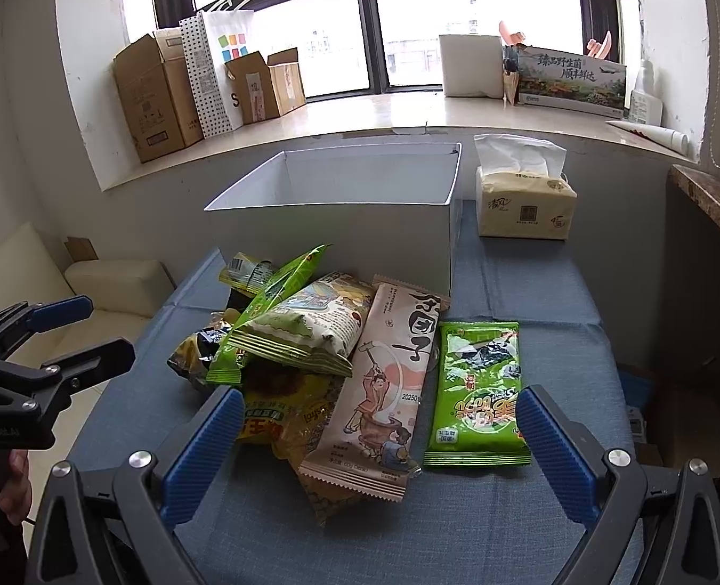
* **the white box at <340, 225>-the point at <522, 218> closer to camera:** white box at <340, 225>
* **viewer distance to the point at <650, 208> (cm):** 42.1
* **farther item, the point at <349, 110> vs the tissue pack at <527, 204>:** point at <349, 110>
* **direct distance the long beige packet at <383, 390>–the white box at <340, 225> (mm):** 165
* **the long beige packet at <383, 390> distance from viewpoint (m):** 0.227
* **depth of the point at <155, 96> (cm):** 68.1
